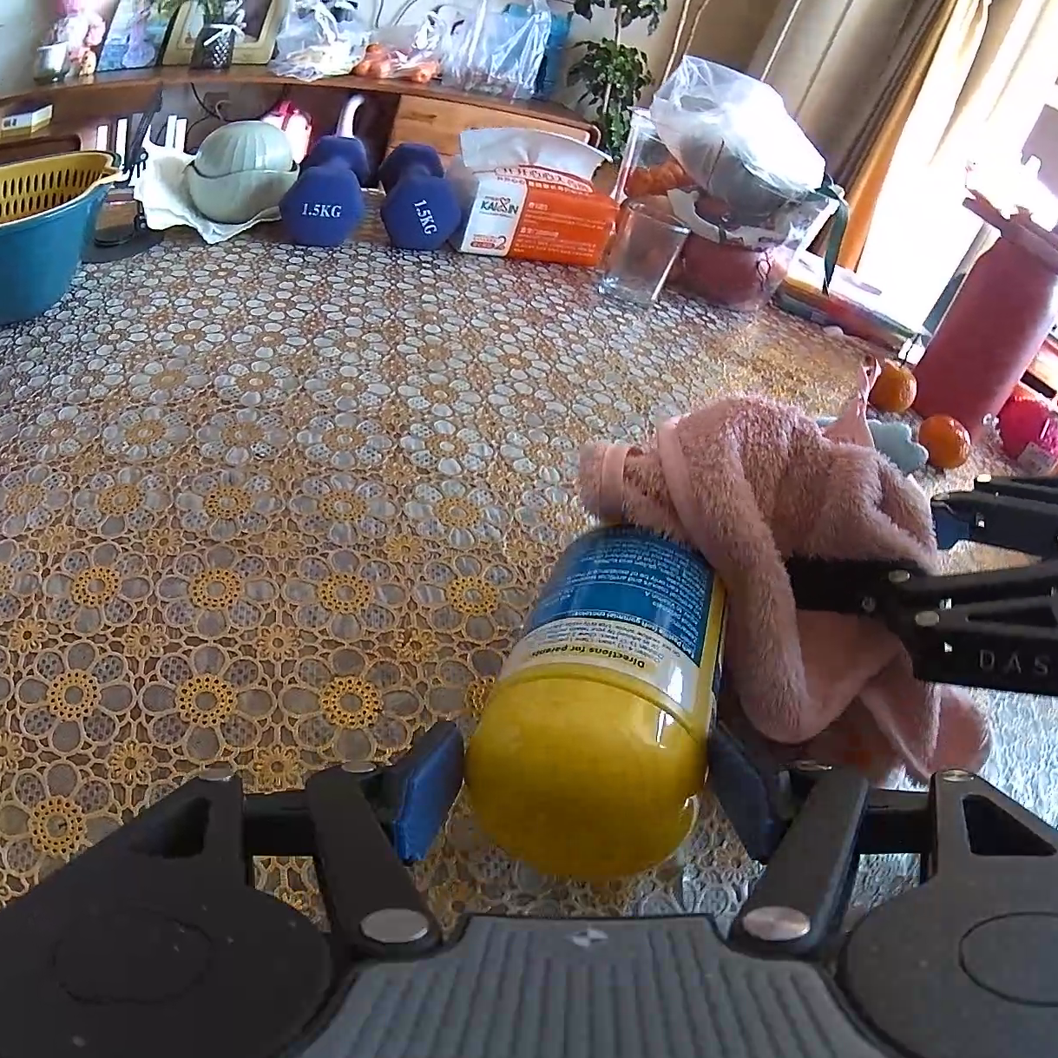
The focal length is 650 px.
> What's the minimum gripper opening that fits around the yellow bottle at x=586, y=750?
4.8 cm
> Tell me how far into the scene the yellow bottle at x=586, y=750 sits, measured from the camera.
12.4 cm
